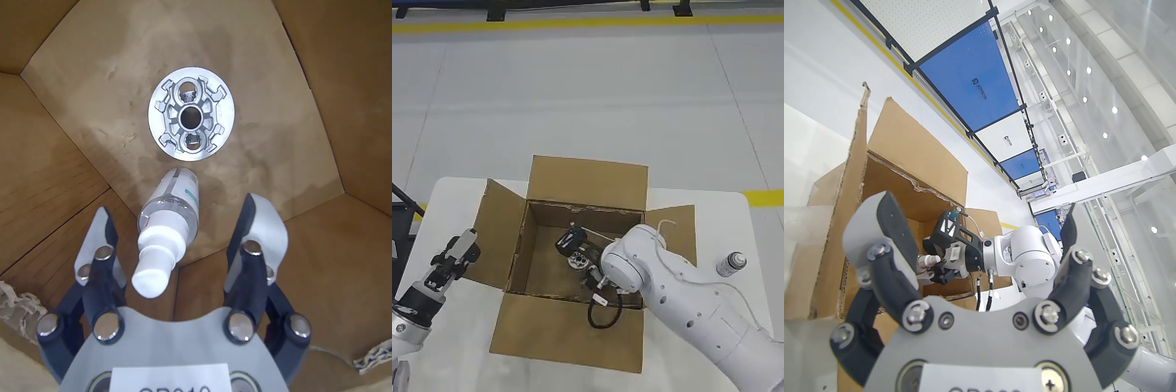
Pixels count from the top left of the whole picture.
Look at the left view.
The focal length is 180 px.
(1) Work out how far the spot at x=253, y=25 is from the camera's viewpoint. I need it in inches. Return JSON.
Solution: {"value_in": 5.5}
(2) I'd like to know the distance between the box at x=6, y=147 and the round metal flange at x=190, y=112. I need it in inches. Return JSON.
Solution: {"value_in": 5.8}
(3) Depth to the round metal flange at x=190, y=112, please. I need it in inches. Return JSON.
Solution: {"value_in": 6.2}
(4) From where this photo was taken, how far away is the spot at x=322, y=236 in inches? Return JSON.
Solution: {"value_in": 6.8}
(5) Now find how far the spot at x=253, y=25 is from the spot at x=322, y=236. I need it in inches. Return JSON.
Solution: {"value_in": 7.7}
(6) Depth reading at the box at x=6, y=147 in inches? Return JSON.
Solution: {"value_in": 4.5}
(7) I want to know how far the spot at x=107, y=67 is from the camera. I need it in inches. Return JSON.
Solution: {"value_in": 6.0}
(8) Judging from the image, how far is the spot at x=45, y=335 from the spot at x=318, y=123 in inches? Return JSON.
Solution: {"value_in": 9.3}
